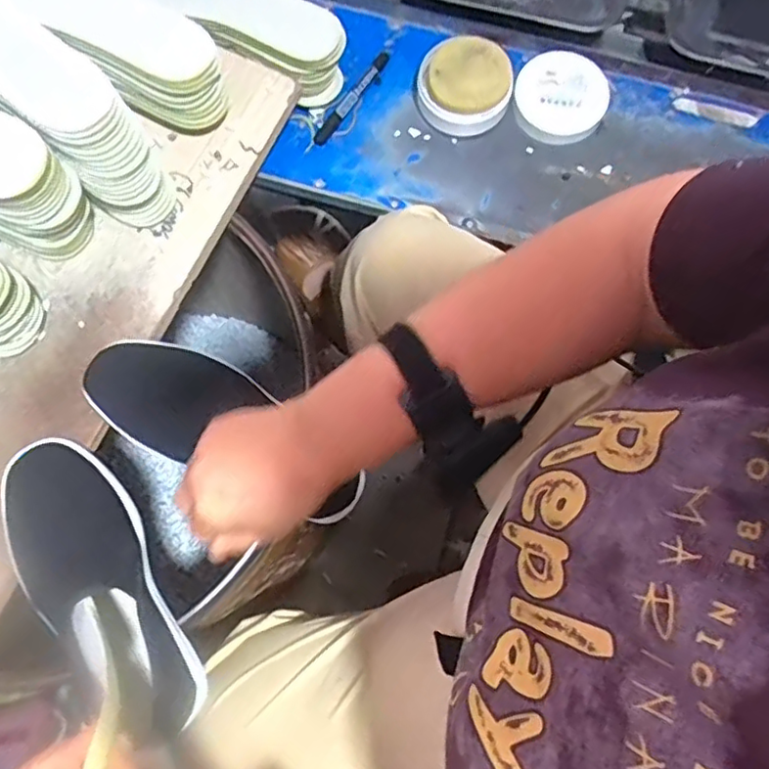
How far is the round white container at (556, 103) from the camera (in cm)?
69.8
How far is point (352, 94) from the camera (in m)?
0.71
